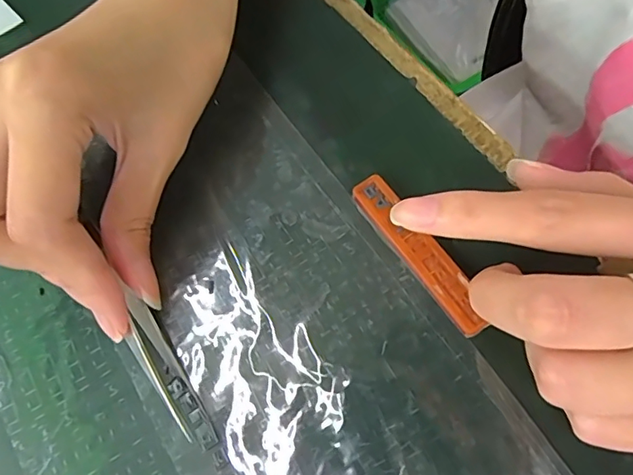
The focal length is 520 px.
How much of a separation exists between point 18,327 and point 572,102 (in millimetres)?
306

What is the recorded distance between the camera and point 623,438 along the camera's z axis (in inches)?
5.38

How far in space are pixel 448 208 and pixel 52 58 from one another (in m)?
0.122

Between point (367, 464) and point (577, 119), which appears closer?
point (367, 464)

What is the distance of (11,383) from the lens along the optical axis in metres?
0.180

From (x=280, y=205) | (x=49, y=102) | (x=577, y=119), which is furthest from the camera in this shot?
(x=577, y=119)

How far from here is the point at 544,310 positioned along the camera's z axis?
12.5 centimetres

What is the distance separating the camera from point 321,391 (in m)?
0.169

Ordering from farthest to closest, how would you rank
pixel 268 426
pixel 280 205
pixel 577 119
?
pixel 577 119
pixel 280 205
pixel 268 426

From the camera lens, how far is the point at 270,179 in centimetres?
20.4

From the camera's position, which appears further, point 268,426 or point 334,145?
point 334,145

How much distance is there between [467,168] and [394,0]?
2.755 ft

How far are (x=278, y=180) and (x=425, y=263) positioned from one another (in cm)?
6.7

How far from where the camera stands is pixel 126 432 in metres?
0.170

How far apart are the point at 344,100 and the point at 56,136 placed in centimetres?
11.6

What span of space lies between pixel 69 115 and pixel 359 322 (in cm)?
11.0

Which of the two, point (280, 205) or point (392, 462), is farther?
point (280, 205)

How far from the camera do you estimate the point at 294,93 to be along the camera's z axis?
221mm

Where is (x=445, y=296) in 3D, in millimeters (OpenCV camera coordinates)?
(43, 20, 172)

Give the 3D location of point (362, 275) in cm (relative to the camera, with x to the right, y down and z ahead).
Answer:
(1.6, 1.3, 18.4)

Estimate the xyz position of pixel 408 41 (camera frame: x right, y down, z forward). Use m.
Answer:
(0.165, -0.354, 0.926)

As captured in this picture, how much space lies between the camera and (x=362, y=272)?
184 millimetres

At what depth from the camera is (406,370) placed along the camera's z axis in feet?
0.551
